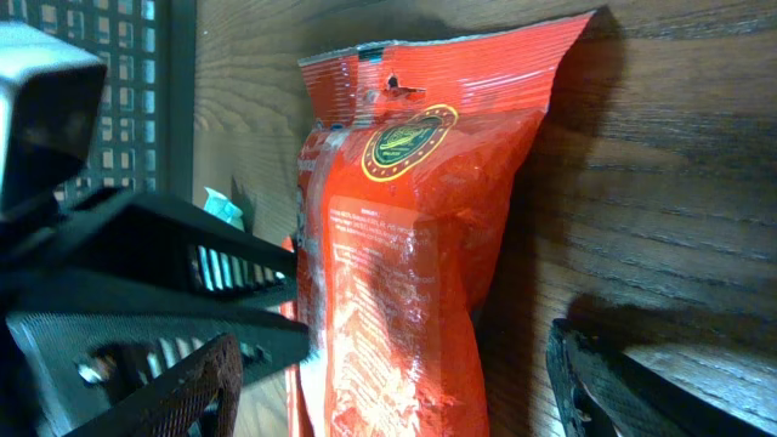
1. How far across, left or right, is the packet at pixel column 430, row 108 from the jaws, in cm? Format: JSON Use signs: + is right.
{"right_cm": 1.3}
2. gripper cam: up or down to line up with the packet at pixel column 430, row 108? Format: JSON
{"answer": "up"}
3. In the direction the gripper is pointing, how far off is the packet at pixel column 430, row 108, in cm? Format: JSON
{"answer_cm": 4.5}
